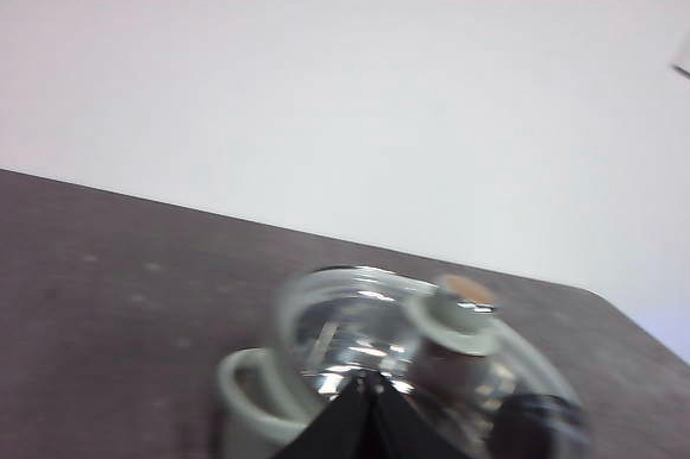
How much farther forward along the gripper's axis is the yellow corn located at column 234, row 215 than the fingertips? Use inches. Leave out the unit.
yellow corn not found
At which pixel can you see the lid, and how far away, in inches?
column 361, row 328, 18.2 inches
